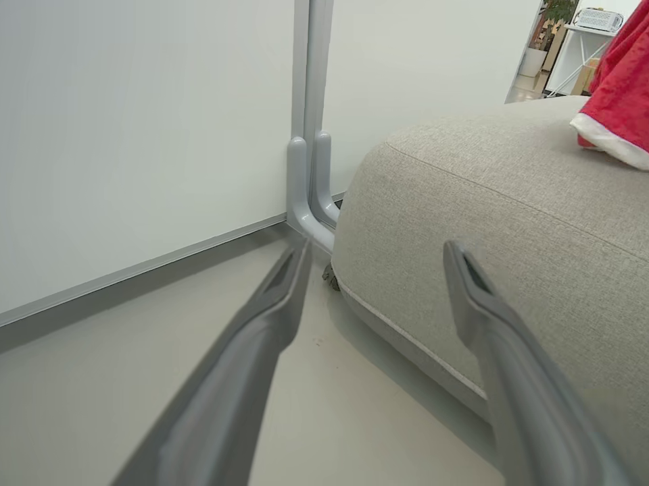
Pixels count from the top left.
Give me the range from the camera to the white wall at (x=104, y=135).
Approximately 43 centimeters.

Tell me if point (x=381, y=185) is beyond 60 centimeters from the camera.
No.

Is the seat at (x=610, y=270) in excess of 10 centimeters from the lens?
Yes.

